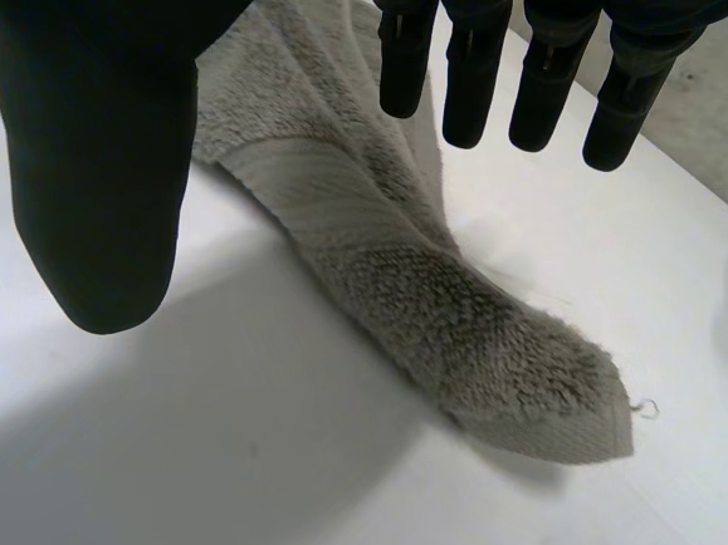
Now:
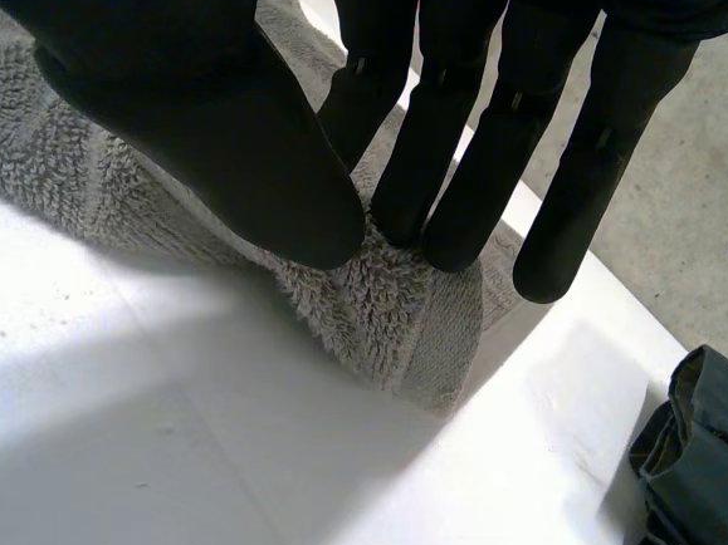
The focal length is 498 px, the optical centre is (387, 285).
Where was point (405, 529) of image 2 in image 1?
[696, 475]
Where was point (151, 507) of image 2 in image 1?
[568, 481]
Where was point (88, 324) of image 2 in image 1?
hidden
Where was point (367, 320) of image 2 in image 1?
moved
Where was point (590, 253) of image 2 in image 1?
[704, 187]
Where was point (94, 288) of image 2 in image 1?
hidden
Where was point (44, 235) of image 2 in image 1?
hidden
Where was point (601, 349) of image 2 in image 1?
out of view
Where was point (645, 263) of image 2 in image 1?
out of view
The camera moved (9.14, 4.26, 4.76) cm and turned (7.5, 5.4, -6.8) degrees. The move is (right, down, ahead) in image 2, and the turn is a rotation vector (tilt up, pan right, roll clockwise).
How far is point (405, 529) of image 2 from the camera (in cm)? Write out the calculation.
Match in image 1: (696, 475)
Lens distortion: small
Corrected for the turn = (696, 475) rotated by (-7.5, -5.4, 6.8) degrees = (623, 576)
Disparity in x = 623 - 405 = 218 px
Pixels from centre = 623 - 387 = 236 px
Depth = (focal length × move right - pixels from centre × move ahead) / disparity = (498 × 9.14 - 236 × 4.76) / 218 = (4551.72 - 1123.36) / 218 = 3428.36 / 218 = 15.7 cm
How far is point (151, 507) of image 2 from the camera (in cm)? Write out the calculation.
Match in image 1: (568, 481)
Lens distortion: small
Corrected for the turn = (568, 481) rotated by (-7.5, -5.4, 6.8) degrees = (497, 572)
Disparity in x = 497 - 151 = 346 px
Pixels from centre = 497 - 387 = 110 px
Depth = (focal length × move right - pixels from centre × move ahead) / disparity = (498 × 9.14 - 110 × 4.76) / 346 = (4551.72 - 523.6) / 346 = 4028.12 / 346 = 11.6 cm
